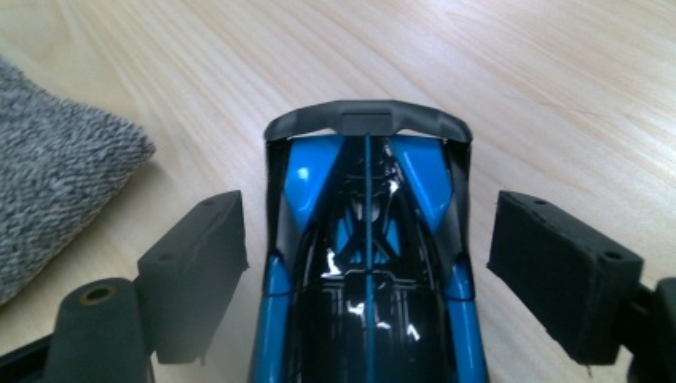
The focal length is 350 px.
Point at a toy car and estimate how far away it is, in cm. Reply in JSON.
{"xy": [367, 319], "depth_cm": 8.6}
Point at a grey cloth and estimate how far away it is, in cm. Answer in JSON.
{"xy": [74, 149], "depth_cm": 12.5}
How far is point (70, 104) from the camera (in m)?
0.14
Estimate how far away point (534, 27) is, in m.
0.18
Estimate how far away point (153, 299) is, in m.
0.06
